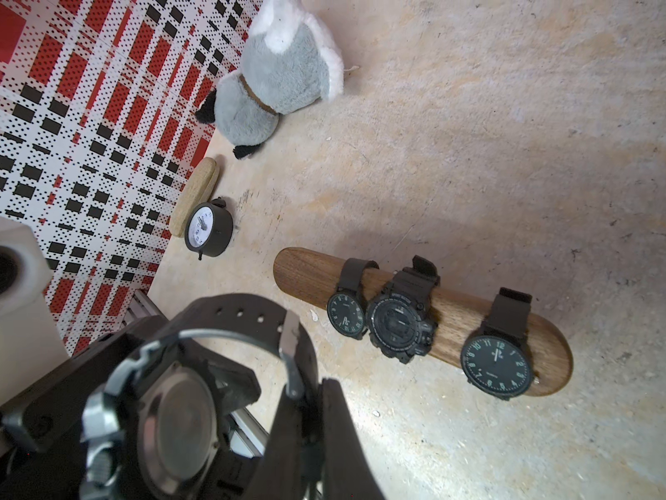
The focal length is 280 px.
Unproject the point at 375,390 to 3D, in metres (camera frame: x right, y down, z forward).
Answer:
(0.045, 0.143, 0.314)

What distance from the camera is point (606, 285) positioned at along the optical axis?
249 mm

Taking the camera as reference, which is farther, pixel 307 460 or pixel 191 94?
pixel 191 94

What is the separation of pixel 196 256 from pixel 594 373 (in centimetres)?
55.6

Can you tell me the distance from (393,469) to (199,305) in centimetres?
29.7

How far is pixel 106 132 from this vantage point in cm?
47.4

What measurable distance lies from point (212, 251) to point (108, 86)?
13.00 inches

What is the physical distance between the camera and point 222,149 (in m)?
0.562

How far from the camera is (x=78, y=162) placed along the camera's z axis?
0.452 m

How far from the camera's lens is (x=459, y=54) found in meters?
0.355

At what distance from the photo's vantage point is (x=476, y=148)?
32.2 centimetres

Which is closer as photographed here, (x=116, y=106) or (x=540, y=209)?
(x=540, y=209)

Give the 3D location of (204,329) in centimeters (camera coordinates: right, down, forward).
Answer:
(-3.7, 2.1, 7.6)

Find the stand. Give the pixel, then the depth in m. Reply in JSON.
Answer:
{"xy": [304, 277], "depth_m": 0.289}

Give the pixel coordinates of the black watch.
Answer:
[175,415]

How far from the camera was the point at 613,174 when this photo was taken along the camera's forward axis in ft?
0.860

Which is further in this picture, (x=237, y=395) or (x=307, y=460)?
(x=237, y=395)

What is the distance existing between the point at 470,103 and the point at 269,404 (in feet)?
1.404

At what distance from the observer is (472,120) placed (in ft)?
1.083
